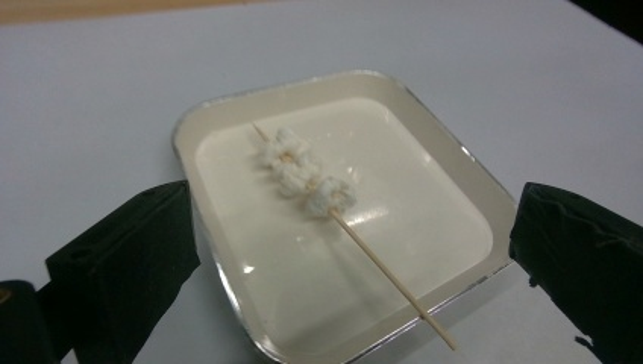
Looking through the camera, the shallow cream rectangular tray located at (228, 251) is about 0.15m away.
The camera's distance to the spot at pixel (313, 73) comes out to 0.25m.
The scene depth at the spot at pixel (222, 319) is 0.14m.
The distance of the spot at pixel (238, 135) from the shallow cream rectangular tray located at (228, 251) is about 0.08m.
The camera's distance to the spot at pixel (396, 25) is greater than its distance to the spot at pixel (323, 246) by 0.15m.
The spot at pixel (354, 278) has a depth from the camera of 0.16m.
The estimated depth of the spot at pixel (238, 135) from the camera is 0.20m.
